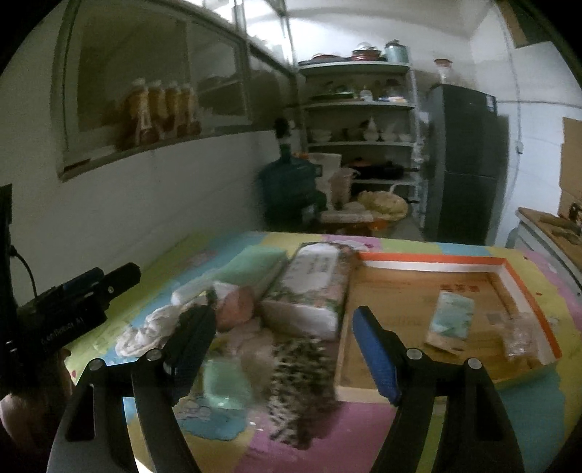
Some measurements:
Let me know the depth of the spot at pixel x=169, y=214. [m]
0.525
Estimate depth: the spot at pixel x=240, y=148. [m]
0.851
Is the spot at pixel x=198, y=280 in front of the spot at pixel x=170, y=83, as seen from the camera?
yes
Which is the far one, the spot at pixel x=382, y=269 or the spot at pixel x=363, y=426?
spot at pixel x=382, y=269
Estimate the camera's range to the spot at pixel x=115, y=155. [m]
0.346
